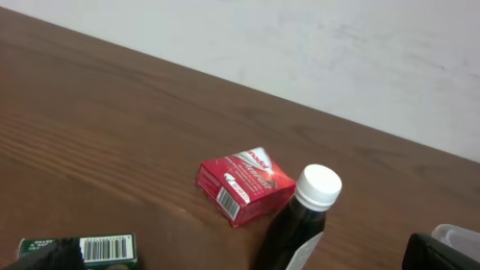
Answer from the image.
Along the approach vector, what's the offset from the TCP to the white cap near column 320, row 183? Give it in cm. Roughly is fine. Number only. 13
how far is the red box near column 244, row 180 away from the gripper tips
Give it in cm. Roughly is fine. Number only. 24
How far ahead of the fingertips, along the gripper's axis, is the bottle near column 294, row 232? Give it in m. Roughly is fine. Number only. 0.13
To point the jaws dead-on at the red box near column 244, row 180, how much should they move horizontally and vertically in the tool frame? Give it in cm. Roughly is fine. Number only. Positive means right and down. [1, 12]
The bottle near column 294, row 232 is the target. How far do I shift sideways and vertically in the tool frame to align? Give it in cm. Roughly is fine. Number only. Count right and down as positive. [4, 11]
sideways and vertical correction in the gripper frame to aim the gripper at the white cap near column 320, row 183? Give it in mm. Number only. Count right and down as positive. [61, 67]
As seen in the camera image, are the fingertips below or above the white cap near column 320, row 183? below
